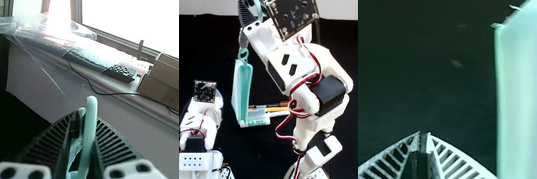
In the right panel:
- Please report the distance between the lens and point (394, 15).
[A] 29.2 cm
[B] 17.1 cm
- A
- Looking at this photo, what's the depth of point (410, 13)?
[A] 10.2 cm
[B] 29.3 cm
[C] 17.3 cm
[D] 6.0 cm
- B
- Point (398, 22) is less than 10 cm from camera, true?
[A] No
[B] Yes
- A
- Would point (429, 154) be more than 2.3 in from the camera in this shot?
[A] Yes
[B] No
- A
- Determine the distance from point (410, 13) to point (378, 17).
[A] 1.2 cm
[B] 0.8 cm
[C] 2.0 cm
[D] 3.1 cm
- D
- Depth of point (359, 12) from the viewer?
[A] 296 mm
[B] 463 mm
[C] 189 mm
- A
